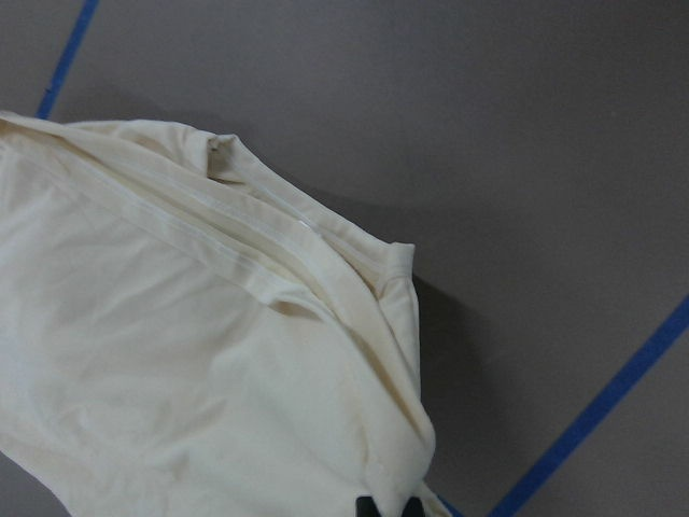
How far from the camera would you say the spot at x=567, y=433 is?
About 26.9 cm.
How far from the camera would you say the spot at x=192, y=58 is?
About 30.9 cm.
How far from the camera would you say the spot at x=571, y=418 is?
About 26.9 cm.
How far from the camera would you say the spot at x=291, y=293 is?
About 26.9 cm.
